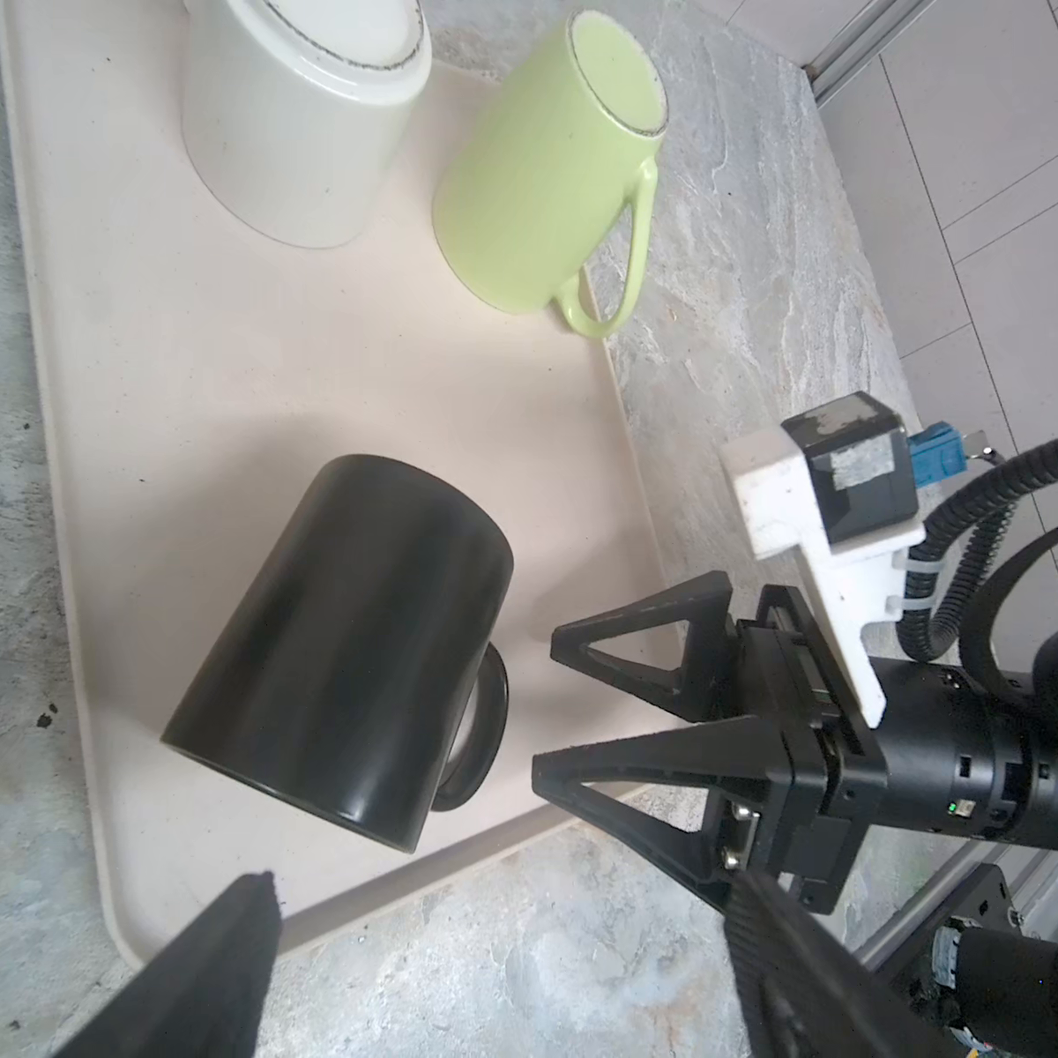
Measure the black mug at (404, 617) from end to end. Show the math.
Real size ≈ 9.8 cm
Opposite edges: (292, 806), (474, 501)
Size in pixels = √((474 - 292)² + (806 - 501)²) = 355 px
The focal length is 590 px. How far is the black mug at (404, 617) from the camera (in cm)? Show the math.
Distance from the camera = focal length × real size / size in pixels = 590 × 9.8 / 355 = 16.3 cm
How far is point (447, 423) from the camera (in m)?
0.293
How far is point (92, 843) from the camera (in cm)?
18.8
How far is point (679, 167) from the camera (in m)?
0.465
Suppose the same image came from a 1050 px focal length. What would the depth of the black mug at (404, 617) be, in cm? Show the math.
Distance from the camera = focal length × real size / size in pixels = 1050 × 9.8 / 355 = 29.0 cm
